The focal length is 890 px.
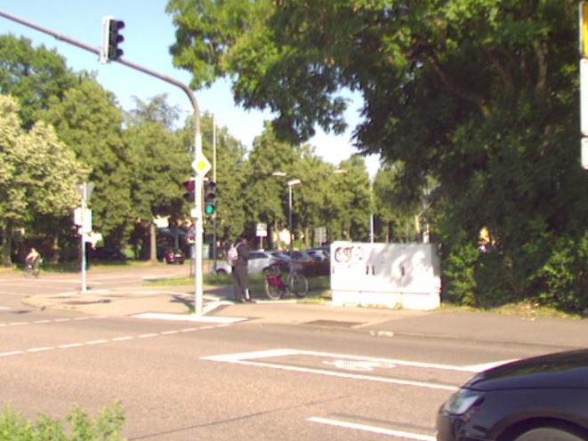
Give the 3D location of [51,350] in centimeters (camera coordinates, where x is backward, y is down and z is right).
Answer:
(-1320, 191, -367)

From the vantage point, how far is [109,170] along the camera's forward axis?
2617 inches

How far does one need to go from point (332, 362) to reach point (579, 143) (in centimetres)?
839

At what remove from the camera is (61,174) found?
57335 mm

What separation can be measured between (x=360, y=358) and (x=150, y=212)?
66.6 m

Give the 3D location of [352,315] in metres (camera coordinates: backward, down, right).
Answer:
(-19.67, 2.04, 1.29)

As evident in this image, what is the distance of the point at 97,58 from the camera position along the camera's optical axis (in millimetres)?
17657

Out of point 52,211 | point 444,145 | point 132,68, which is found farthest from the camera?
point 52,211

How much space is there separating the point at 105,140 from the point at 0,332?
173 ft

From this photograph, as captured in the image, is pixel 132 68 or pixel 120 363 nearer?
pixel 120 363

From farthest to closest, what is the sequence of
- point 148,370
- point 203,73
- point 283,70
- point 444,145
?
point 203,73, point 444,145, point 283,70, point 148,370

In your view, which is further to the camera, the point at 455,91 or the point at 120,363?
the point at 455,91

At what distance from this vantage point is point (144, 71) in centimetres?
1903

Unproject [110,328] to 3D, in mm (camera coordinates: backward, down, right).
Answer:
(-17880, 2146, -3743)

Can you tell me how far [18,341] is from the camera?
1456 cm

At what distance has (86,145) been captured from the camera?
6585cm

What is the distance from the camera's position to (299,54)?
805 inches

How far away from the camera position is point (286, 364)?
11.5 m

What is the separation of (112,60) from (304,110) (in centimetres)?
733

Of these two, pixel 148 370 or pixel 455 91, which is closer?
pixel 148 370

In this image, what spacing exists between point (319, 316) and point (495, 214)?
4341 mm

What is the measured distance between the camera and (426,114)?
21.0 meters

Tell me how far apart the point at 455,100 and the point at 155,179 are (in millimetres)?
56032
